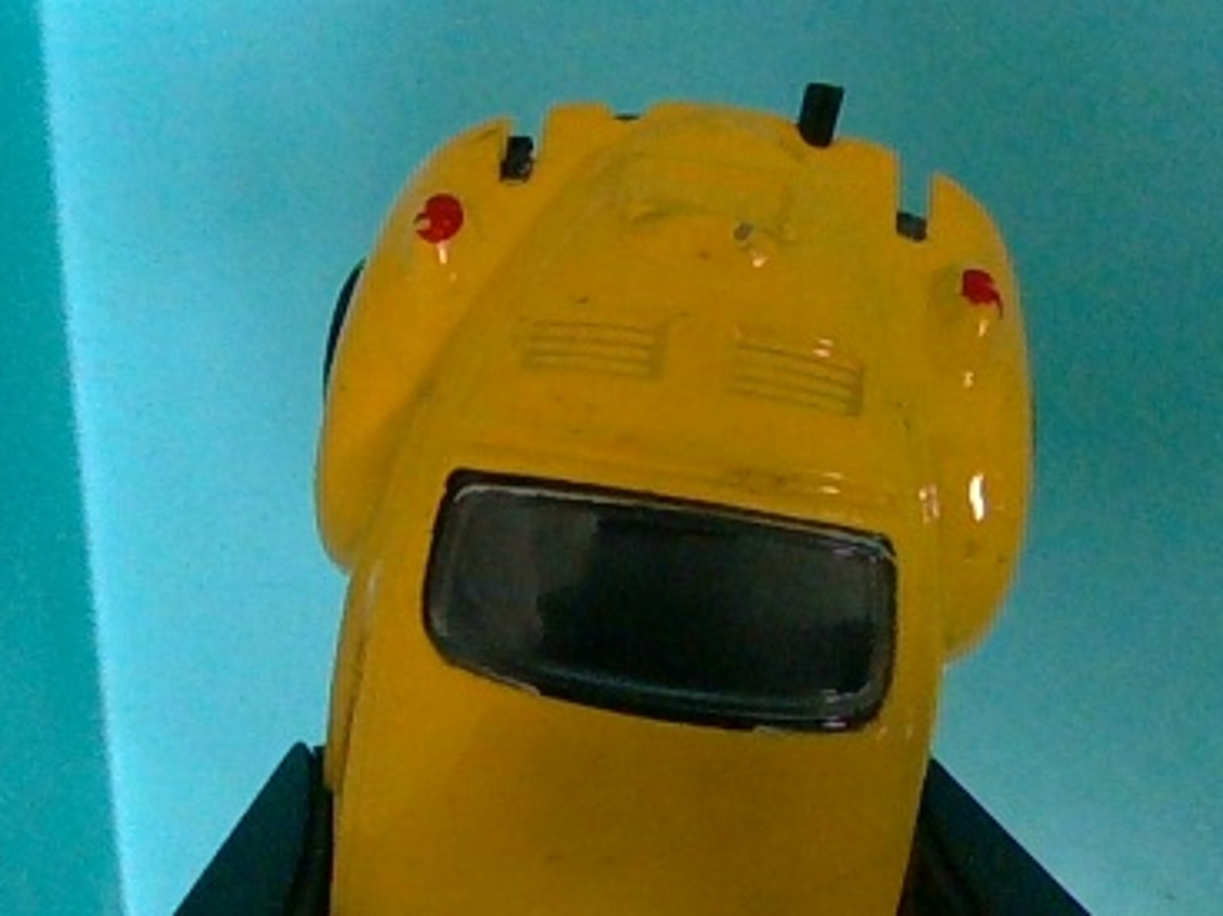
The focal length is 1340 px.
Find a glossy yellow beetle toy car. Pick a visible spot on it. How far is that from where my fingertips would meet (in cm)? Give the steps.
Where the fingertips would meet: at (572, 755), depth ≈ 10.2 cm
Glossy yellow beetle toy car: at (674, 458), depth ≈ 7.5 cm
Ahead = object depth - fingertip depth = 7.5 - 10.2 = -2.7 cm
Right of the fingertips ≈ 0.3 cm
Down from the fingertips ≈ -2.2 cm
Distance = √(ahead² + right² + down²) = √((-2.7)² + 0.3² + (-2.2)²) = 3.5 cm
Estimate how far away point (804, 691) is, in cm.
7.5
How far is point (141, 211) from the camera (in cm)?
19.8
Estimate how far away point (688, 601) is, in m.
0.075
